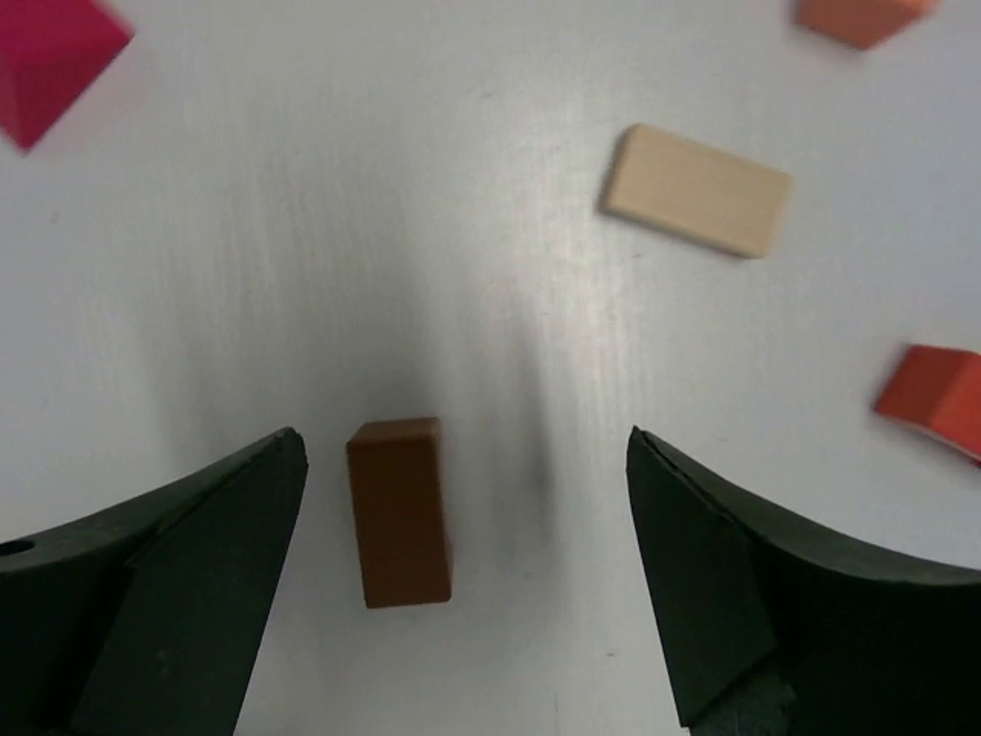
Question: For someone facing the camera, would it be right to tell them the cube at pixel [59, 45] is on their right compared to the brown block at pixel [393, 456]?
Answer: yes

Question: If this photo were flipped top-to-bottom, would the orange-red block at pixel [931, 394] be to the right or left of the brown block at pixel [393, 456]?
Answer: right

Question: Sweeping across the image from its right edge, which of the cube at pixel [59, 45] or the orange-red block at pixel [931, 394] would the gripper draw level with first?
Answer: the orange-red block

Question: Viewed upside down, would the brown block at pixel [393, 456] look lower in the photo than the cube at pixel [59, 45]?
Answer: no

